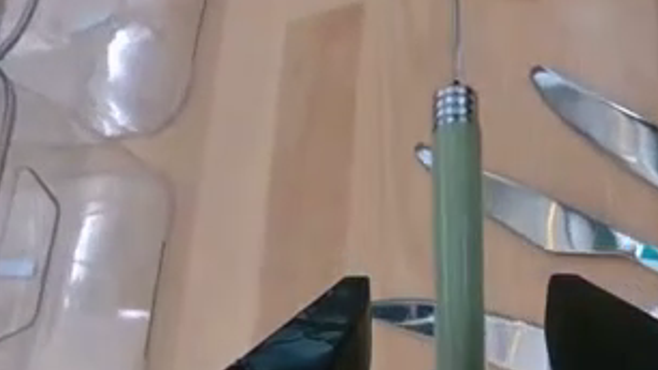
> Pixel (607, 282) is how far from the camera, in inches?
approx. 9.7 inches
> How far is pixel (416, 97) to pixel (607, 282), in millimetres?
approx. 122 millimetres
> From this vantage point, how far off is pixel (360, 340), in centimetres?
approx. 9.0 centimetres
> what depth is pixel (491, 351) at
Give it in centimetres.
approx. 26.0 centimetres
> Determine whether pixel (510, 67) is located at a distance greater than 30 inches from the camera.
no
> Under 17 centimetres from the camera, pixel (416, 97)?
no
